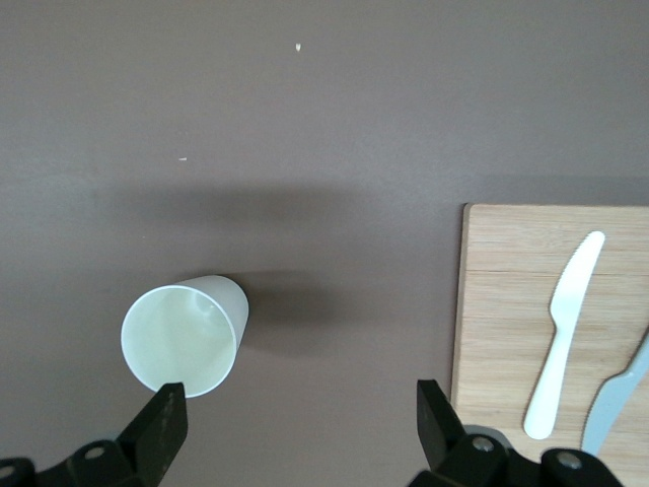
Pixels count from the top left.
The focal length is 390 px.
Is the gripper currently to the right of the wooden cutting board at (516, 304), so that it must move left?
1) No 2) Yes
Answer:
1)
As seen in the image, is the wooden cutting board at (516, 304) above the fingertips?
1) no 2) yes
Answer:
2)
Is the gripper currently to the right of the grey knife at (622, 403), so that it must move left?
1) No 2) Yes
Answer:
1)
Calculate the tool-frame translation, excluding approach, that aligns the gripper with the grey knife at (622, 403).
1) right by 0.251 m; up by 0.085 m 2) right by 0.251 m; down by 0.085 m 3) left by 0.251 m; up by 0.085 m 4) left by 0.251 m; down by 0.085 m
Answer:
2)
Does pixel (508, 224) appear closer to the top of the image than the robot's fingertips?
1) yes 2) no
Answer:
1)
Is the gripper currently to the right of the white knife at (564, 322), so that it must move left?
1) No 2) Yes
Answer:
1)
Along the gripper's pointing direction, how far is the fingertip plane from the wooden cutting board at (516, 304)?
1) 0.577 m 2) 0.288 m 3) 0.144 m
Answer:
3)
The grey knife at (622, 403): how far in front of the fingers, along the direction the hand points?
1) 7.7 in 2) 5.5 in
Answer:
2)
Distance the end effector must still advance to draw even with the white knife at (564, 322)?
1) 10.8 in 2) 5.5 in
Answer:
2)
